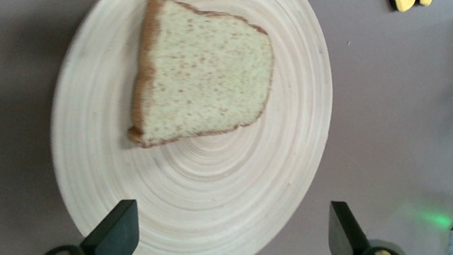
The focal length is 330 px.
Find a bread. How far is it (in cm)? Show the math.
Location: (203, 83)
Endpoints: (195, 136), (212, 12)
Span in pixels = √((212 - 195)² + (136 - 12)²) = 125 px
Real span ≈ 10.7 cm
Distance from the camera = focal length × real span / span in pixels = 330 × 10.7 / 125 = 28.2 cm
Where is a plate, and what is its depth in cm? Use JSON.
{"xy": [216, 197], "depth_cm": 33.3}
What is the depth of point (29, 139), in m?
0.231
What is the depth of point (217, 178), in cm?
33.5
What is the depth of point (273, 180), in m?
0.379
